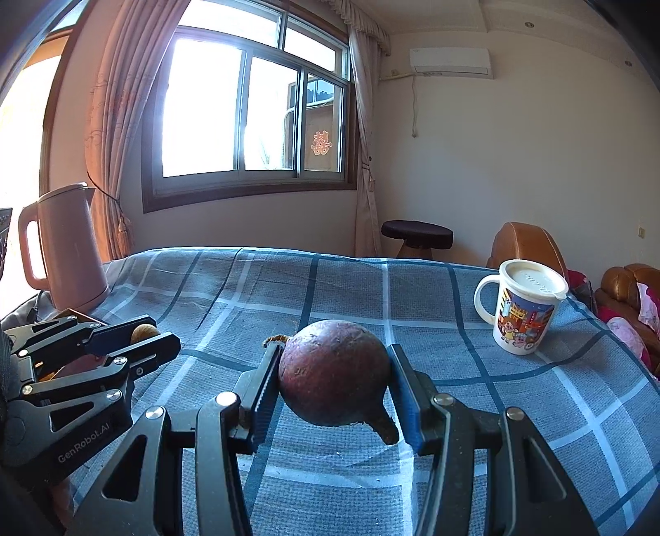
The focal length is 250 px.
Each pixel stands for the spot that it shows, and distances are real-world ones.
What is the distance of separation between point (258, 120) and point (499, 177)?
6.450 ft

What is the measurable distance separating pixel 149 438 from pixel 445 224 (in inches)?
96.12

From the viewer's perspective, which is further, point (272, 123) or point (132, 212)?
point (272, 123)

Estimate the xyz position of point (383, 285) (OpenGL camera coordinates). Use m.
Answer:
(0.070, -0.001, -0.347)

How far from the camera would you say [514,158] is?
5.137 feet

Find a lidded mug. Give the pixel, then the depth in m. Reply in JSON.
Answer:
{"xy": [526, 307], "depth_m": 0.220}

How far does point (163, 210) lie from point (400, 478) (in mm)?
1292

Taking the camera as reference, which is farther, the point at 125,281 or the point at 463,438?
the point at 125,281

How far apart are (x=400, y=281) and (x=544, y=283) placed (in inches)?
7.94

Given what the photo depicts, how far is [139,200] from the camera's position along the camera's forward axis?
2.794 feet

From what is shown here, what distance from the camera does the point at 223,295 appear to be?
0.340 m

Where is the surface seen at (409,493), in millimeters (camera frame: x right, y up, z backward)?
(49, -135, -115)

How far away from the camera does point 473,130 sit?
1.689 meters

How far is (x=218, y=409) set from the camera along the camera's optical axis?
69 mm

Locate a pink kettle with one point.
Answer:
(66, 248)

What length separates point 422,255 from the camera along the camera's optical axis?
6.403 ft

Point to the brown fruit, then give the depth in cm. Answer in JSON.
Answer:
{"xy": [143, 331], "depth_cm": 12.8}

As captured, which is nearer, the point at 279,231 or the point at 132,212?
the point at 132,212

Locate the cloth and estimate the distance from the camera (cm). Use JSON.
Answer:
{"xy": [454, 330], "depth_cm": 30.3}

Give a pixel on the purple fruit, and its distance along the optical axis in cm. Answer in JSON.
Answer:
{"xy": [334, 373], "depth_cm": 8.6}

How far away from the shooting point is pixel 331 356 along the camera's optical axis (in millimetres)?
88

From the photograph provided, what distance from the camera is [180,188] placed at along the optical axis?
3.438 ft
